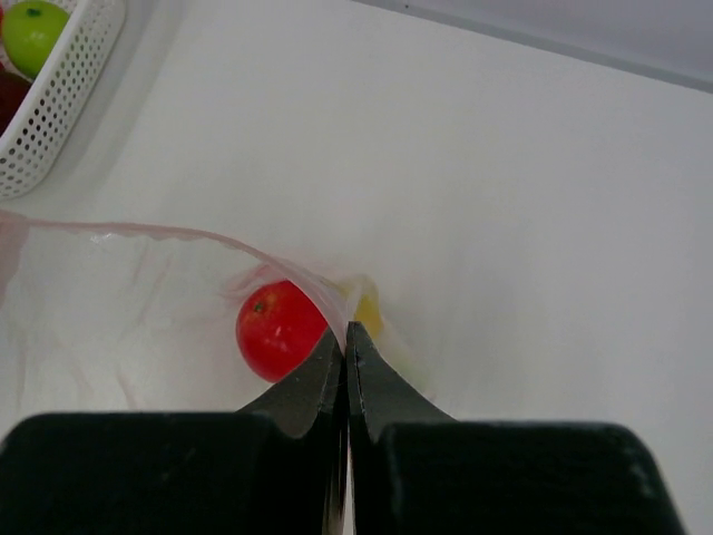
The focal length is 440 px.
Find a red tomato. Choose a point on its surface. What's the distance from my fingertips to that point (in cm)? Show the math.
Where the fingertips would meet: at (345, 330), depth ≈ 14.9 cm
Red tomato: at (281, 326), depth ≈ 31.1 cm
Forward = object depth − fingertip depth = 31.1 − 14.9 = 16.2 cm
Right of the fingertips ≈ -5.0 cm
Down from the fingertips ≈ 1.9 cm
Straight-line distance = √(forward² + right² + down²) = √(16.2² + (-5.0)² + 1.9²) = 17.1 cm
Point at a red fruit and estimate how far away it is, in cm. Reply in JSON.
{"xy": [18, 91], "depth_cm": 42.6}
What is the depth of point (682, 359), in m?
0.424
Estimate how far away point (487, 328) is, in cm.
43.1
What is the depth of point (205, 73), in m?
0.522
